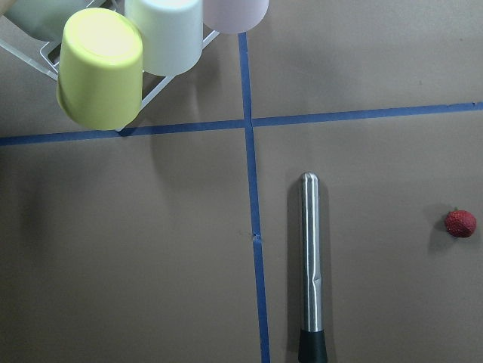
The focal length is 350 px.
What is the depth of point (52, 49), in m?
0.414
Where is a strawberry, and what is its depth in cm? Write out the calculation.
Location: (460, 222)
Edges: (460, 210), (460, 237)
Size in pixels = 237 − 210 = 27 px
Real size ≈ 2.9 cm
Depth = focal length × real size ÷ size in pixels = 350 × 2.9 ÷ 27 = 37.6 cm
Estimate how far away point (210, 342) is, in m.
0.400
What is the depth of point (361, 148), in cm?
40.8
